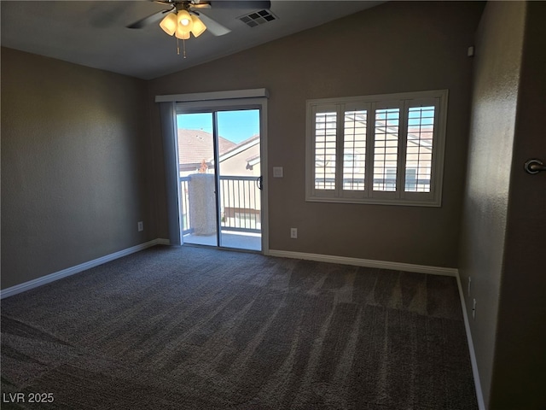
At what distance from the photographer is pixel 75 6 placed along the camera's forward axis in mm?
2586

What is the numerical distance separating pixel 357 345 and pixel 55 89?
392 centimetres

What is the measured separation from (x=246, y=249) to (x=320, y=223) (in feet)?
3.87

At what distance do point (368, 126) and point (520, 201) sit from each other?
7.92 feet

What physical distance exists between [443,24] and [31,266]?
4956 mm

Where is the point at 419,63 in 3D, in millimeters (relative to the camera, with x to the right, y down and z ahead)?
(1563, -1508, 3434)

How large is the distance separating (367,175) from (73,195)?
3.45 meters

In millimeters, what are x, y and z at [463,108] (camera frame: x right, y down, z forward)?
(1966, -990, 3314)

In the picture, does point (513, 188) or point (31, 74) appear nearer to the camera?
point (513, 188)

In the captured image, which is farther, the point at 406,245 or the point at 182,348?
the point at 406,245

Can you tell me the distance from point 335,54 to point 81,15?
8.44ft

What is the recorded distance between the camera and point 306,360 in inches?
85.4

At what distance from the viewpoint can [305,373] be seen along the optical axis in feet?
6.68

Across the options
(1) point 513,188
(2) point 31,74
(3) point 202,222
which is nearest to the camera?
(1) point 513,188

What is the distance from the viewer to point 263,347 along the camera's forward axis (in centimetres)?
232

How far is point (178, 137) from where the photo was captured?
4773 mm

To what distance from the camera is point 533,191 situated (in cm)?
141

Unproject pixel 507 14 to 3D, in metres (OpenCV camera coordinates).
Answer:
(1.27, -1.03, 1.74)

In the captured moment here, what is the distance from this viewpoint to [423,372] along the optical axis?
2031 millimetres

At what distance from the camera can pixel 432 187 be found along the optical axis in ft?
11.6

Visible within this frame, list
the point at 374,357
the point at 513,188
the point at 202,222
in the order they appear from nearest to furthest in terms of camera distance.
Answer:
the point at 513,188
the point at 374,357
the point at 202,222

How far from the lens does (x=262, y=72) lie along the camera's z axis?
13.4 ft

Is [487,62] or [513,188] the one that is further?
[487,62]
